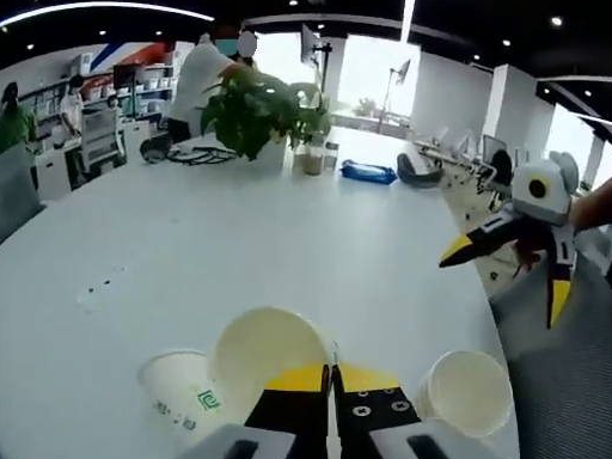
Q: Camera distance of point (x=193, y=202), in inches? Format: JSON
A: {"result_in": 21.8}
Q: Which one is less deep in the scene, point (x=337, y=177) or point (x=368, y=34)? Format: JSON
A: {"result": "point (x=337, y=177)"}
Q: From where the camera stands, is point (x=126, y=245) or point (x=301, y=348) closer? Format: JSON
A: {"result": "point (x=301, y=348)"}
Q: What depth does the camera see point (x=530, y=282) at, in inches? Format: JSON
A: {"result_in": 10.9}
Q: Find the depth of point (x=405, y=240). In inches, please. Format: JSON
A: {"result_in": 18.9}
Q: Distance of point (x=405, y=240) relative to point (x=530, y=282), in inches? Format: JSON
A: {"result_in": 10.3}
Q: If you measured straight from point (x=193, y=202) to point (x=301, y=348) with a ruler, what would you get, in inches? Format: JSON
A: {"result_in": 20.6}
